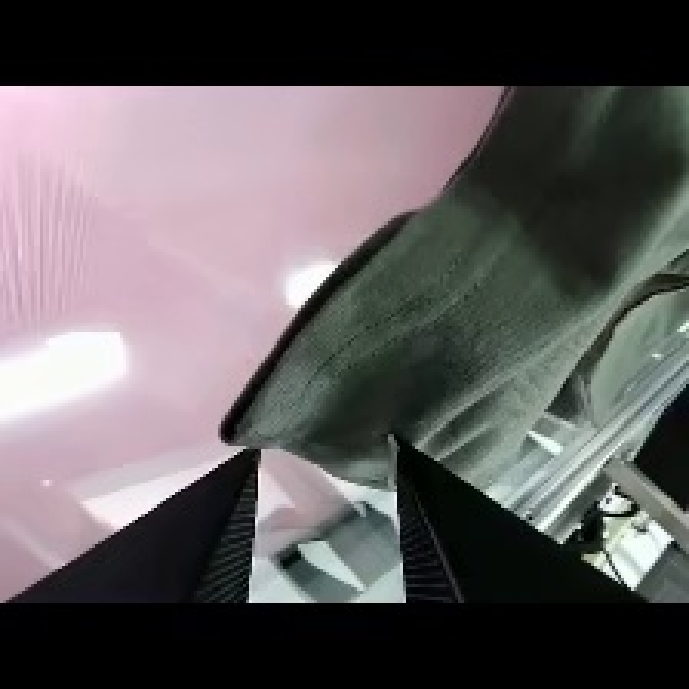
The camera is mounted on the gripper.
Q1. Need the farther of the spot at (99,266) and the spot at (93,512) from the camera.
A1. Farther: the spot at (93,512)

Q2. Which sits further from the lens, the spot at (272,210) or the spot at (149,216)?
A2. It's the spot at (272,210).

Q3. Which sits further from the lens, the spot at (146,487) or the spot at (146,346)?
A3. the spot at (146,487)

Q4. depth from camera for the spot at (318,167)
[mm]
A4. About 196 mm from the camera.

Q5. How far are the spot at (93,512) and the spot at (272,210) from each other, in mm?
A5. Best guess: 100 mm.

